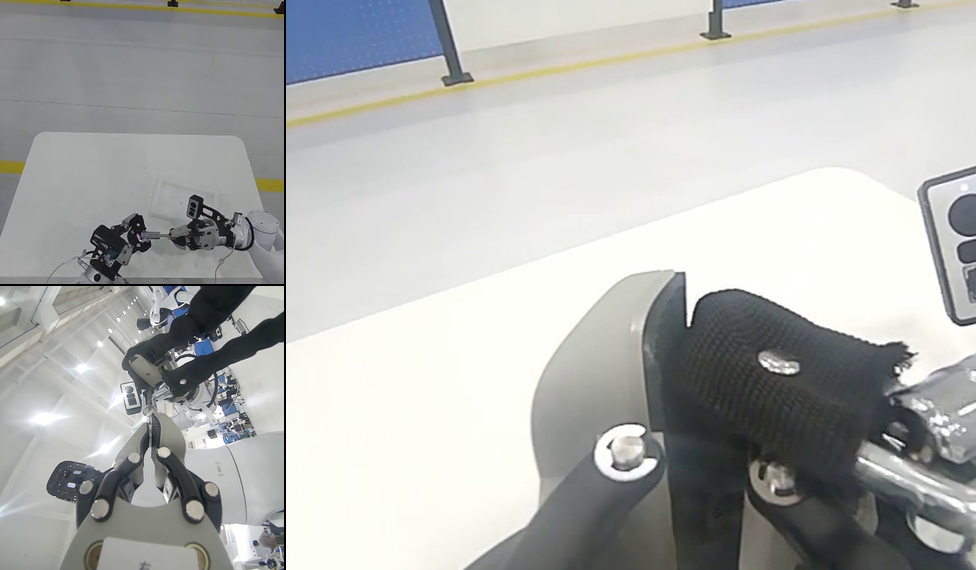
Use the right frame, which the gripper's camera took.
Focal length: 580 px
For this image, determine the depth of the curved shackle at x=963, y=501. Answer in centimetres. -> Approximately 7.8 centimetres
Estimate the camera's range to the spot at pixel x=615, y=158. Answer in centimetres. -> Approximately 235.8 centimetres
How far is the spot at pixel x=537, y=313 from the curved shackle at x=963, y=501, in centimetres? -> Approximately 52.2 centimetres
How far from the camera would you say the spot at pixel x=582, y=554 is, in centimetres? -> Approximately 8.0 centimetres
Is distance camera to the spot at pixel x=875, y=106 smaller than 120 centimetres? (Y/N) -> N
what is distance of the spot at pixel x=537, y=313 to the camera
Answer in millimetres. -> Approximately 581 millimetres
